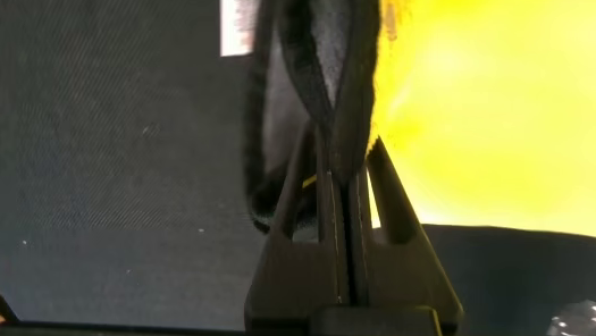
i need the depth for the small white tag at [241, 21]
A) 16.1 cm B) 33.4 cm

A

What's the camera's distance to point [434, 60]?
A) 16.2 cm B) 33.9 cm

A

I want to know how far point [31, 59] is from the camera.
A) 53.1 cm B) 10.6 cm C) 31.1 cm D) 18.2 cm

D

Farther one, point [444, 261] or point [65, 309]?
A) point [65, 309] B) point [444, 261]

A

